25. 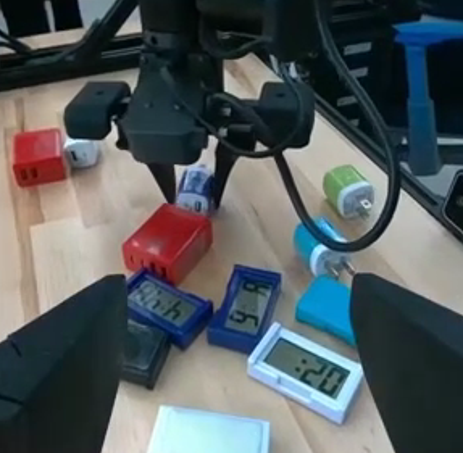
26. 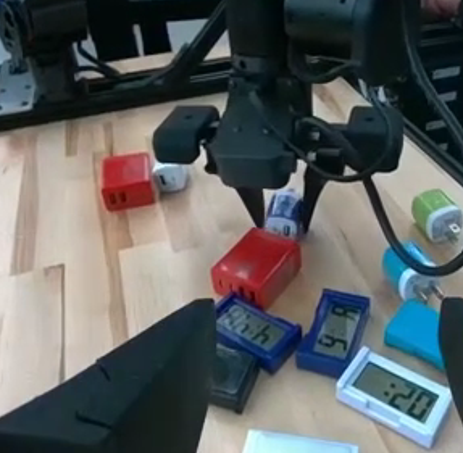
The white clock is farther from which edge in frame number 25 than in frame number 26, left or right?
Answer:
Right
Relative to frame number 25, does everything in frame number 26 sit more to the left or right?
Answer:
Right
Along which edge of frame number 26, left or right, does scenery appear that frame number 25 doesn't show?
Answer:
Left
